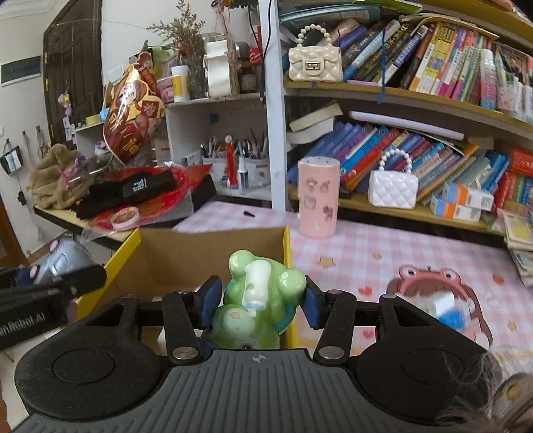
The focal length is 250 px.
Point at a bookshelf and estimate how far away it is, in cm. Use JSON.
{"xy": [358, 202], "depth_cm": 59.2}
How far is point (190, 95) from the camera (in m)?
0.735
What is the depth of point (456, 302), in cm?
31.5
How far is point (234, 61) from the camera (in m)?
0.536
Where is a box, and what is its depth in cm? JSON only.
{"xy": [454, 193], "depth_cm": 46.7}
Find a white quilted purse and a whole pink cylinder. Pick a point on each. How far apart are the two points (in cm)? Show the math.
White quilted purse: pixel (389, 188), depth ≈ 53.5 cm
Whole pink cylinder: pixel (319, 173), depth ≈ 46.8 cm
Offset across the image ≈ 19.8 cm
Depth offset = 53.5 - 46.8 = 6.7 cm
Total distance = √(offset across the image² + depth offset²) = √(19.8² + 6.7²) = 20.9 cm
